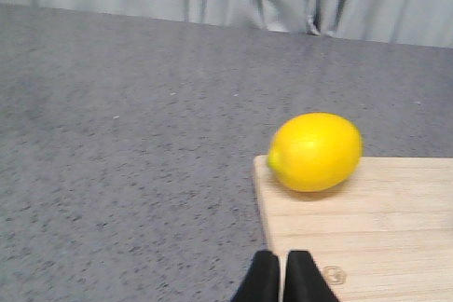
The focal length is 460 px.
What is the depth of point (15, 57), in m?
0.519
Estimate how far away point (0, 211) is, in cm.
34.9
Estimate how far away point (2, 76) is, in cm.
48.6
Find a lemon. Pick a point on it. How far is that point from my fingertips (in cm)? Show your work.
Where the fingertips would meet: pixel (282, 283), depth ≈ 11.6 cm
Lemon: pixel (315, 152), depth ≈ 36.2 cm
Ahead = object depth − fingertip depth = 36.2 − 11.6 = 24.6 cm
Right of the fingertips ≈ 2.5 cm
Down from the fingertips ≈ -3.3 cm
Total distance = √(ahead² + right² + down²) = √(24.6² + 2.5² + (-3.3)²) = 24.9 cm
